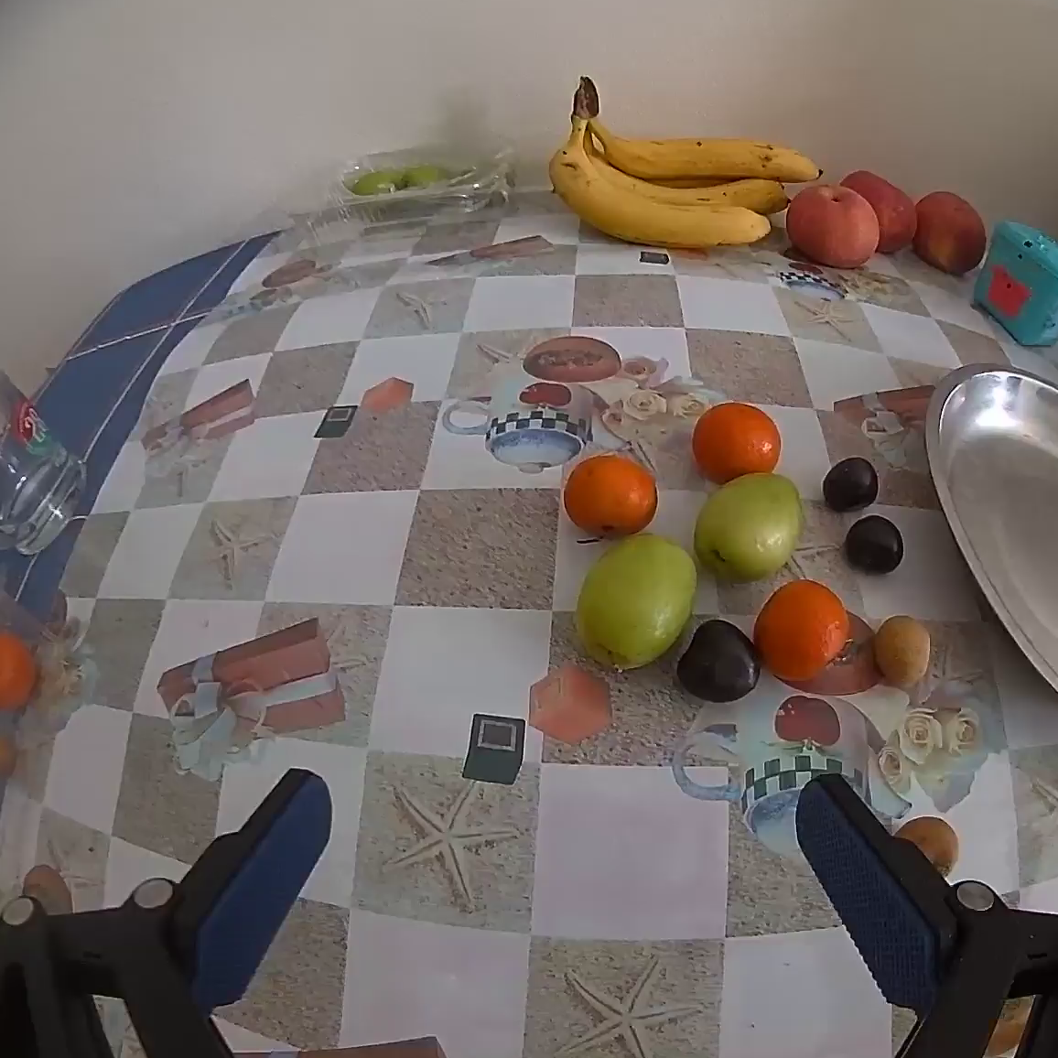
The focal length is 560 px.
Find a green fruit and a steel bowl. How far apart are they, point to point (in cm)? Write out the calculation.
Green fruit: at (632, 610), depth ≈ 18.5 cm
Steel bowl: at (1014, 512), depth ≈ 23.3 cm
Gap in the image plane ≈ 23.4 cm
Depth gap = 23.3 - 18.5 = 4.8 cm
Straight-line distance = √(gap in the image plane² + depth gap²) = √(23.4² + 4.8²) = 23.9 cm
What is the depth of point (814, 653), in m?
0.180
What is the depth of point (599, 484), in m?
0.212
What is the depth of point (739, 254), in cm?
34.4
